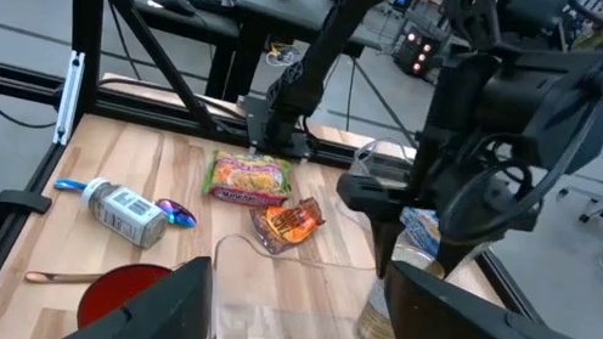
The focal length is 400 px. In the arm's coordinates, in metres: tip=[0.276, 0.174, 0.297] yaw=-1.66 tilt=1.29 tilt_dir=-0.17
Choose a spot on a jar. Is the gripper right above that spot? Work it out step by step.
Jar: at (377, 314)
Spot straight below the gripper: below the picture
Error right in the picture ≈ 0.171 m
Error up in the picture ≈ 0.180 m
Picture right, in the arm's axes = (cos(yaw), sin(yaw)) = (cos(-1.66), sin(-1.66)) = (-0.089, -0.996)
Picture up, in the arm's axes = (-sin(yaw), cos(yaw)) = (0.996, -0.089)
Move = error right × picture right + error up × picture up = 0.171 × (-0.089, -0.996) + 0.180 × (0.996, -0.089) = (0.164, -0.186) m
Target = tip + move = (0.276, 0.174) + (0.164, -0.186) = (0.440, -0.012) m
Distance to move = √(0.164² + (-0.186)²) = 0.248 m
Lined up (within 0.02 m)? 0.248 ≥ 0.02, so no
